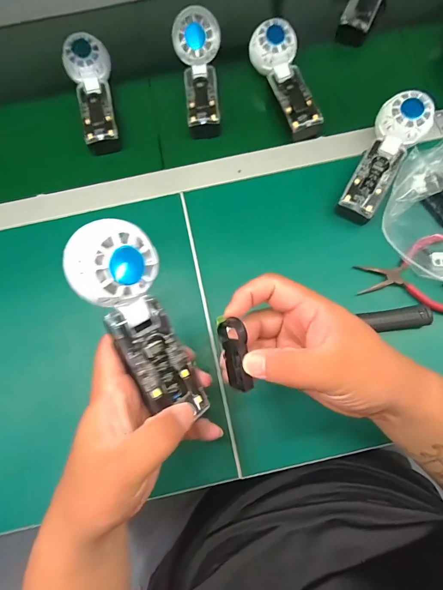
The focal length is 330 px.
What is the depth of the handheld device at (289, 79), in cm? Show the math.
Endpoints: (265, 20), (305, 140)
True span ≈ 17.2 cm
Apparent span = √((305 - 265)² + (140 - 20)²) = 126 px
Depth = focal length · true span / apparent span = 330 · 17.2 / 126 = 45.0 cm
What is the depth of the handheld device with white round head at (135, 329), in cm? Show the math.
Endpoints: (85, 224), (204, 413)
True span ≈ 17.2 cm
Apparent span = √((204 - 85)² + (413 - 224)²) = 223 px
Depth = focal length · true span / apparent span = 330 · 17.2 / 223 = 25.5 cm
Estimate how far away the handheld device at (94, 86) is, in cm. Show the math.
Endpoints: (78, 32), (113, 152)
True span ≈ 17.5 cm
Apparent span = √((113 - 78)² + (152 - 32)²) = 125 px
Depth = focal length · true span / apparent span = 330 · 17.5 / 125 = 46.2 cm
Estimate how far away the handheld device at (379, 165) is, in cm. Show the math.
Endpoints: (424, 92), (342, 216)
True span ≈ 18.5 cm
Apparent span = √((424 - 342)² + (216 - 92)²) = 149 px
Depth = focal length · true span / apparent span = 330 · 18.5 / 149 = 41.0 cm
